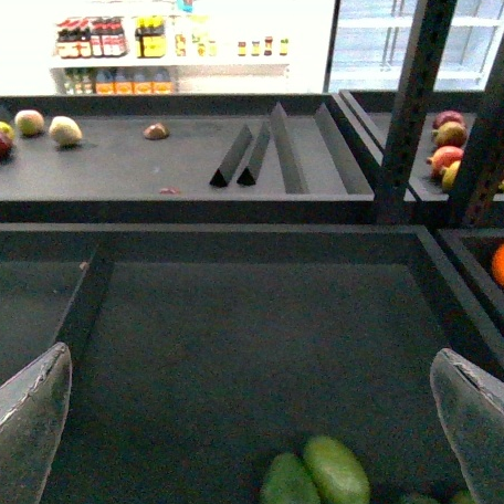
left/right + up/down from the gripper's centerline to the avocado at pixel column 289, row 493
Report lengths in centimeters. Digits only. Positive means right and up.
=> [+6.7, -35.4]
Still short of the avocado at pixel column 289, row 493 after the jaws advance 10 centimetres straight ahead? Return a boolean.
=> true
